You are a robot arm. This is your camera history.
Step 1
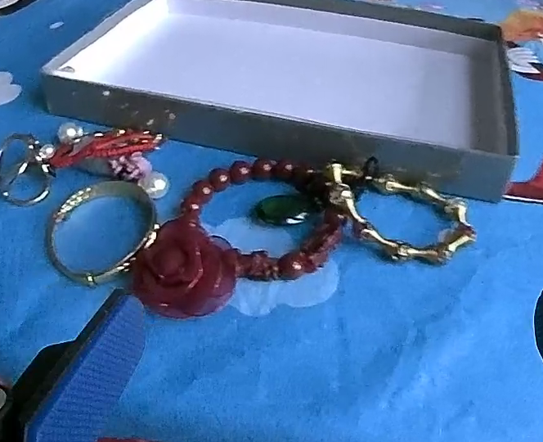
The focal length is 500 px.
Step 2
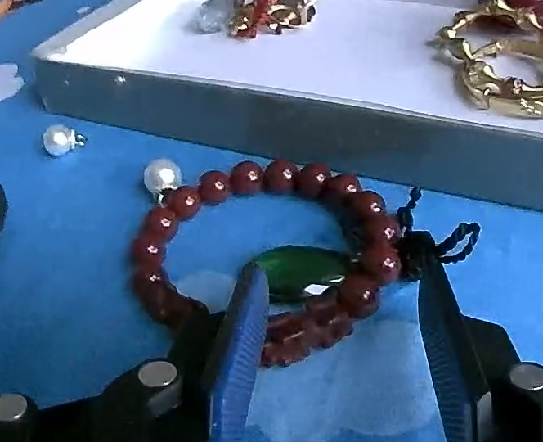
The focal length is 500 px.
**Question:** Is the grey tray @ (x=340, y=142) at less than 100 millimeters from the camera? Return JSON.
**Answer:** {"estimate": false}

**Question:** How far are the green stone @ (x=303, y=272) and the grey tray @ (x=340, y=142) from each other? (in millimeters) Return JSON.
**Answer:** {"estimate_mm": 50}

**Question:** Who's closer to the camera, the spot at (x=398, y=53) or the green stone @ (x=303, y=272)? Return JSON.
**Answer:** {"estimate": "green stone @ (x=303, y=272)"}

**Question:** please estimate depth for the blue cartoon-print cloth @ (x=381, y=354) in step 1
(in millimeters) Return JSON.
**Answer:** {"estimate_mm": 196}

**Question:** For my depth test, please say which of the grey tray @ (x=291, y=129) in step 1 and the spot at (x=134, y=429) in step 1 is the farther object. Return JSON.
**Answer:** {"estimate": "grey tray @ (x=291, y=129) in step 1"}

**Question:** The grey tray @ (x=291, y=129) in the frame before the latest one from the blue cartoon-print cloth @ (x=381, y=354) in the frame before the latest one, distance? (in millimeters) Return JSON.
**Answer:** {"estimate_mm": 125}

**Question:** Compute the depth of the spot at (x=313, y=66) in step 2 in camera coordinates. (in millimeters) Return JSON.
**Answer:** {"estimate_mm": 238}

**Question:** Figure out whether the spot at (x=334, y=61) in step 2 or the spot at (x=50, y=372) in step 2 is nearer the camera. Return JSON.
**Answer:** {"estimate": "spot at (x=50, y=372) in step 2"}

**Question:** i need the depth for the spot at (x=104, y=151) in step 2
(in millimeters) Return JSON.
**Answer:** {"estimate_mm": 213}

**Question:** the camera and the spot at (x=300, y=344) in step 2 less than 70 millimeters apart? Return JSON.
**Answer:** {"estimate": false}

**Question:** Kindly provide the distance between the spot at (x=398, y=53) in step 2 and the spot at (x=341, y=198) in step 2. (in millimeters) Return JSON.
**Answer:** {"estimate_mm": 114}

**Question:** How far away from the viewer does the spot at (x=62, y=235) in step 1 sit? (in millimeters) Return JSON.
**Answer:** {"estimate_mm": 243}

